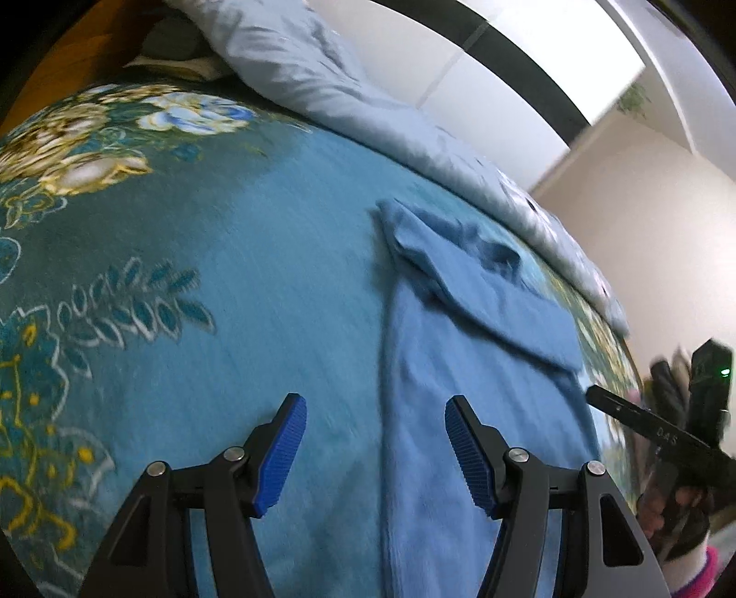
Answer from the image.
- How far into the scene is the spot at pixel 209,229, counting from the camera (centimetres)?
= 17
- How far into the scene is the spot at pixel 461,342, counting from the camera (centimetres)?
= 23
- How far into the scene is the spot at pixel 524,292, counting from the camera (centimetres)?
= 32
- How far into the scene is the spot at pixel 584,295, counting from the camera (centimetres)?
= 72
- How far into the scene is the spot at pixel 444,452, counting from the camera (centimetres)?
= 16
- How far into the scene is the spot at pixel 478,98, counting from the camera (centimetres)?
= 122
